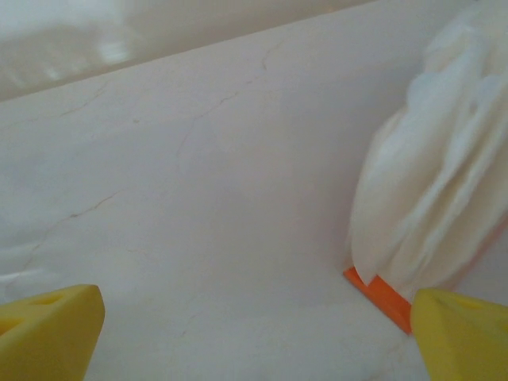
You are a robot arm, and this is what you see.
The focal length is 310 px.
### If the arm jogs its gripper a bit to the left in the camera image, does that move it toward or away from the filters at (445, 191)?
away from

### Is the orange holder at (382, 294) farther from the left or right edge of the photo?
left

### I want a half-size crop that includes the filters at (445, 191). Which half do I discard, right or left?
left

